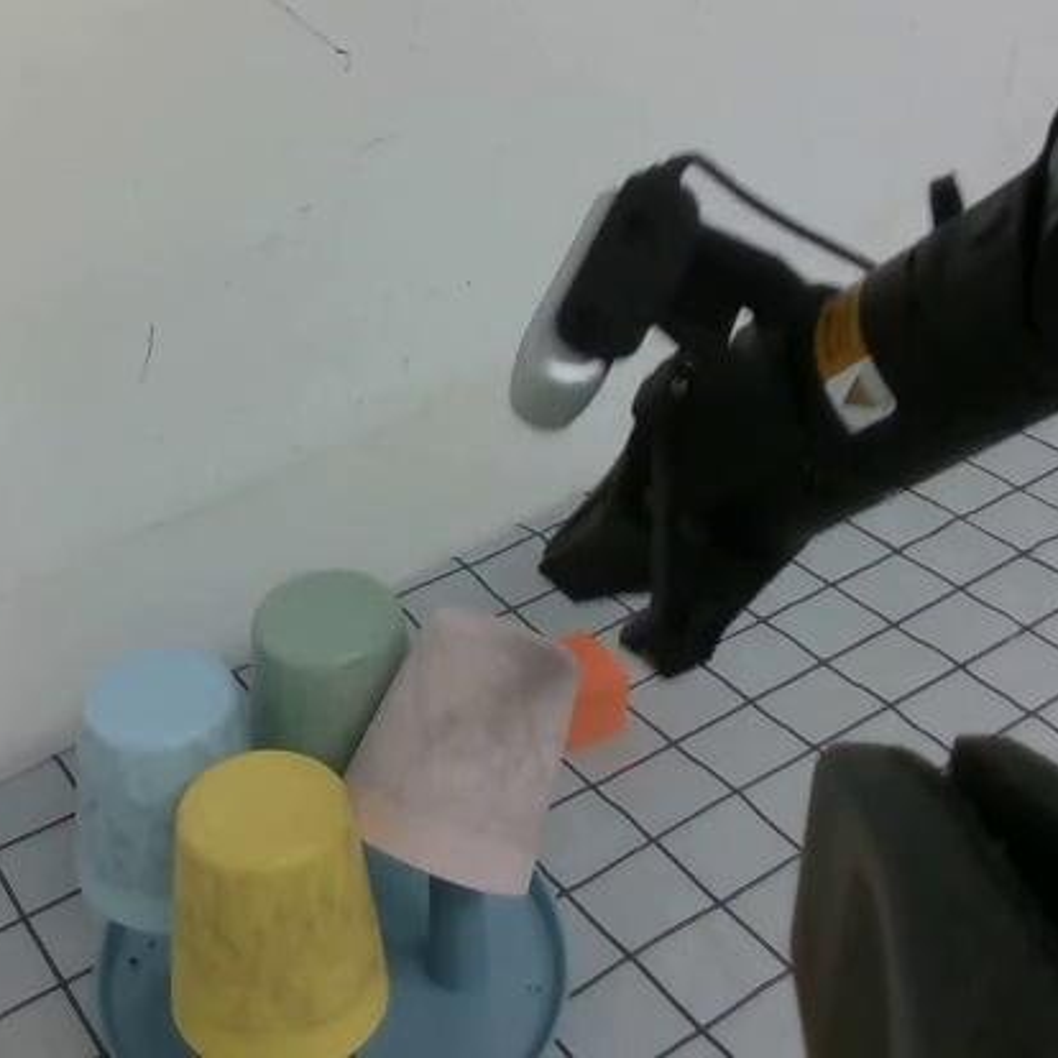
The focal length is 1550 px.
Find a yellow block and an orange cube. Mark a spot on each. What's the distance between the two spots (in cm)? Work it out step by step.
Yellow block: at (279, 949), depth ≈ 51.0 cm
Orange cube: at (601, 693), depth ≈ 76.0 cm
Offset in the image plane ≈ 15.5 cm
Depth offset = 76.0 - 51.0 = 25.0 cm
Straight-line distance = √(offset in the image plane² + depth offset²) = √(15.5² + 25.0²) = 29.4 cm
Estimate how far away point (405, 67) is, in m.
0.71
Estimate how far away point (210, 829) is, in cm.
52.1
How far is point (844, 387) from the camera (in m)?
0.45
